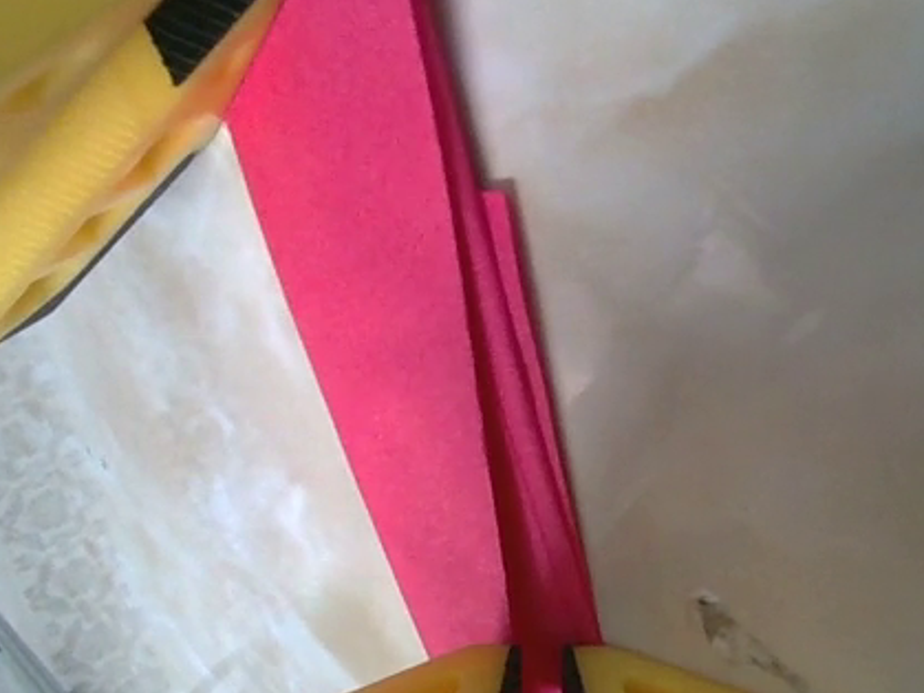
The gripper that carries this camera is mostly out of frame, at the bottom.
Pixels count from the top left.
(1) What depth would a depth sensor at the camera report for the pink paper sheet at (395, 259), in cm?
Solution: 8.4cm
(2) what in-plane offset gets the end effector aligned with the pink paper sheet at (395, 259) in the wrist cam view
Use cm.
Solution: 1.5cm left, 4.4cm up
